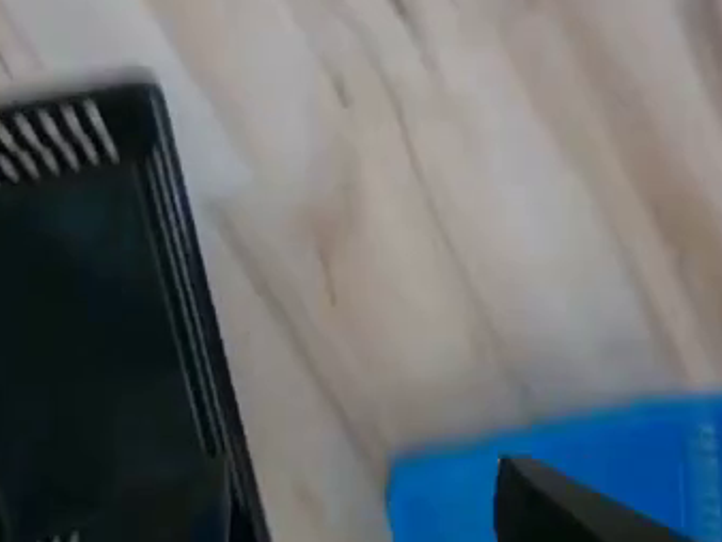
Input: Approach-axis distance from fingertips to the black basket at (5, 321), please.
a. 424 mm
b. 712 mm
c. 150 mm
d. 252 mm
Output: c
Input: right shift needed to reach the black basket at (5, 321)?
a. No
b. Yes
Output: a
